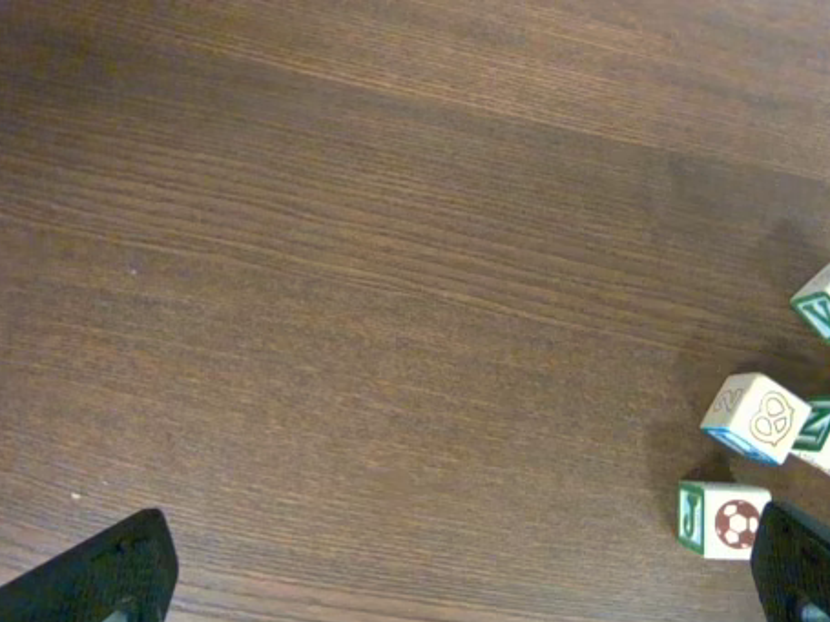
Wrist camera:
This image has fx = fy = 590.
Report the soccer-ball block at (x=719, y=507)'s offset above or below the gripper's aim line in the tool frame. down by 11.2 centimeters
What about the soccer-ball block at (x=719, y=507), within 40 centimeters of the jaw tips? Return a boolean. true
